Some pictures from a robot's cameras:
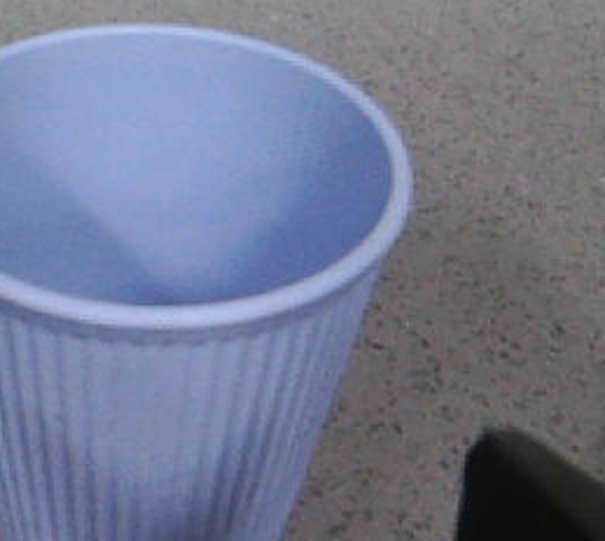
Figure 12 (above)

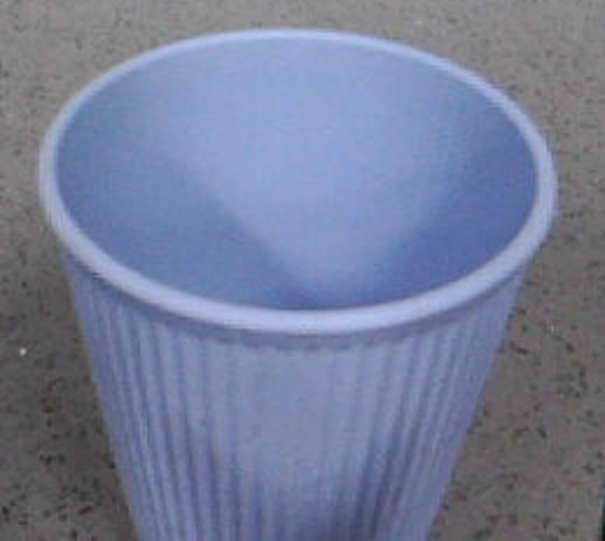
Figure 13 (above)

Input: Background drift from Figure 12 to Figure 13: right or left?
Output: Right.
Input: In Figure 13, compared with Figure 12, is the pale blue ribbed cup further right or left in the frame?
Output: Right.
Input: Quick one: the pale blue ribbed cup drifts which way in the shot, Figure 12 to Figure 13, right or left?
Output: Right.
